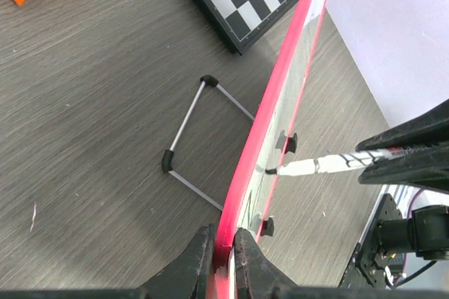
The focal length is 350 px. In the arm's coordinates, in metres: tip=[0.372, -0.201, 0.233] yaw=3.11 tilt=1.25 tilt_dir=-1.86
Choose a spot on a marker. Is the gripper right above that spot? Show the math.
Marker: pixel (355, 161)
Spot straight below the gripper: (80, 265)
Error right in the image ≈ 0.076 m
Error up in the image ≈ 0.046 m
Image right, in the arm's axes = (cos(yaw), sin(yaw)) = (cos(3.11), sin(3.11)) = (-1.000, 0.032)
Image up, in the arm's axes = (-sin(yaw), cos(yaw)) = (-0.032, -1.000)
Move = error right · image right + error up · image up = 0.076 · (-1.000, 0.032) + 0.046 · (-0.032, -1.000) = (-0.077, -0.044) m
Target = tip + move = (0.372, -0.201) + (-0.077, -0.044) = (0.295, -0.245) m
Length of the move = √((-0.077)² + (-0.044)²) = 0.089 m
Lined up (within 0.02 m)? 0.089 ≥ 0.02, so no
